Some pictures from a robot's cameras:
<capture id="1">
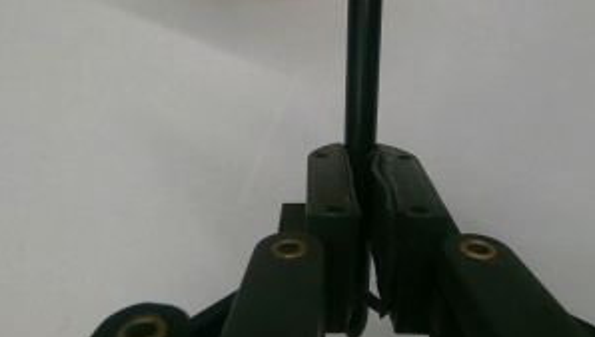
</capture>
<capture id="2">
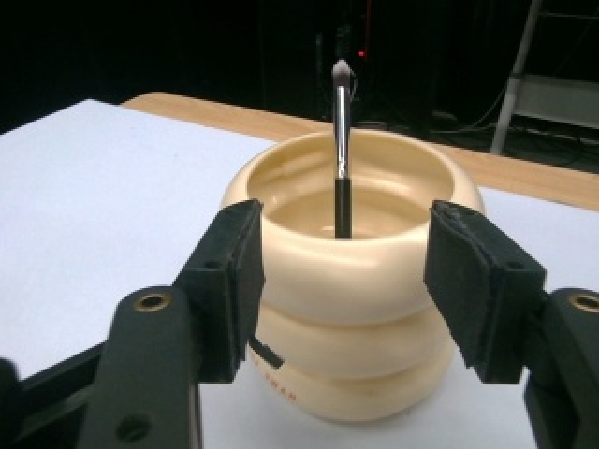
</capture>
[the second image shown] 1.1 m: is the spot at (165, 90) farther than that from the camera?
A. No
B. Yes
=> B.
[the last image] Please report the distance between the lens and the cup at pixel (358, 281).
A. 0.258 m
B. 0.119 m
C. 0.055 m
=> B.
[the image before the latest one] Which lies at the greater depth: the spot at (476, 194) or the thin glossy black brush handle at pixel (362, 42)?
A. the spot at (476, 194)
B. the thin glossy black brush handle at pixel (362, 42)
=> A.
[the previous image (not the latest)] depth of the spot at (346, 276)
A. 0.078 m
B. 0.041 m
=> A.
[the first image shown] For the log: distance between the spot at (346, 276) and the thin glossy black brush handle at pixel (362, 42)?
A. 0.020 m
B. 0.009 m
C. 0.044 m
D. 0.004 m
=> C.
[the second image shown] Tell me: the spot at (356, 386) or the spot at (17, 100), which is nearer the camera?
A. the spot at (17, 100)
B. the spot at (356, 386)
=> B.
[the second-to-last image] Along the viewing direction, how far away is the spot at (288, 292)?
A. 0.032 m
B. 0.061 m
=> B.
